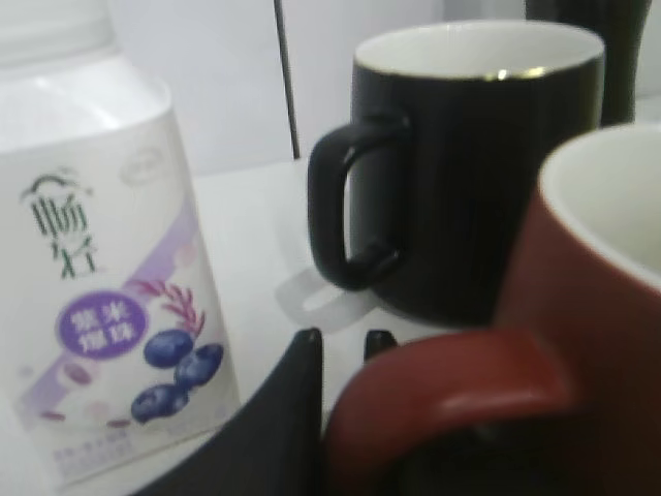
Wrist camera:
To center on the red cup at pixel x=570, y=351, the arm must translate right.
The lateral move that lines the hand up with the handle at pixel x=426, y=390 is 1.0 centimetres right.
